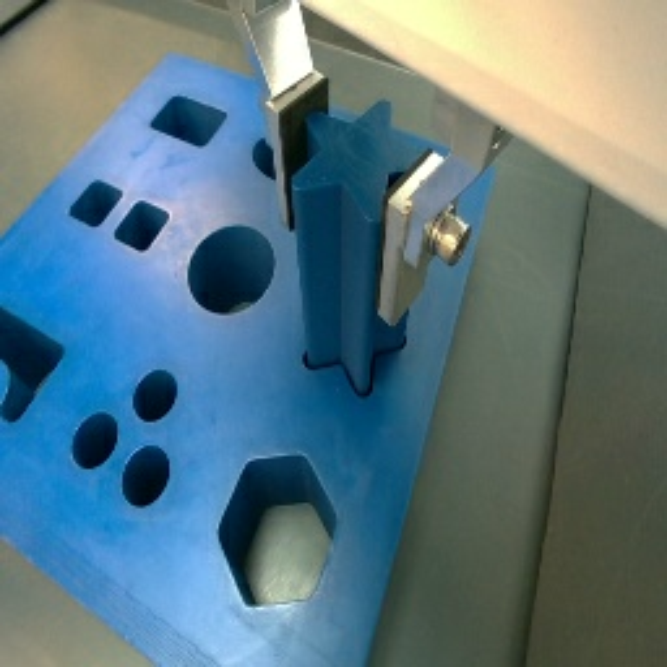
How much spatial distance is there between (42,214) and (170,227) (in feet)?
0.244

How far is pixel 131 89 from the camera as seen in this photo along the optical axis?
355 millimetres

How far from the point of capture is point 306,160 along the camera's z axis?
0.138m

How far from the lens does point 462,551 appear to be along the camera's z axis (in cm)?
19.4

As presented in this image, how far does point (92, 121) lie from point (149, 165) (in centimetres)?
14.9

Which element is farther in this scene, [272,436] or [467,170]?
[272,436]

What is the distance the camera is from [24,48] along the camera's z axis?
0.384 m

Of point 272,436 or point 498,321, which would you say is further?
point 498,321

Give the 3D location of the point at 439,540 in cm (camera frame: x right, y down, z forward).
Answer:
(5.5, 7.6, 19.7)

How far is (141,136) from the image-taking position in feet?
0.816

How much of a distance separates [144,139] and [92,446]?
0.477 ft

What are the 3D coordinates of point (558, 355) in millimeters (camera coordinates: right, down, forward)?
(138, 10, 239)

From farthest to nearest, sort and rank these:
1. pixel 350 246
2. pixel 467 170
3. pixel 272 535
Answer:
pixel 272 535
pixel 350 246
pixel 467 170

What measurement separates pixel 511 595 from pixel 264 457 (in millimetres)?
125

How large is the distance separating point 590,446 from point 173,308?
0.208m

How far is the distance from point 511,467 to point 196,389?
0.528 feet

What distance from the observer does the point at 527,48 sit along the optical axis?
68 millimetres

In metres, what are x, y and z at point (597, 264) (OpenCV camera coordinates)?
(0.173, -0.033, 0.256)

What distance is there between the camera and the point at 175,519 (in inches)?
6.07

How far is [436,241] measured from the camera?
0.108 metres

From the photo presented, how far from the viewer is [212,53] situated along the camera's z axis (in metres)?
0.375

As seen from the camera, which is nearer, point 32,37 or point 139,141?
point 139,141

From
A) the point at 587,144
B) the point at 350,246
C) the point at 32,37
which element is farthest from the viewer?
the point at 32,37
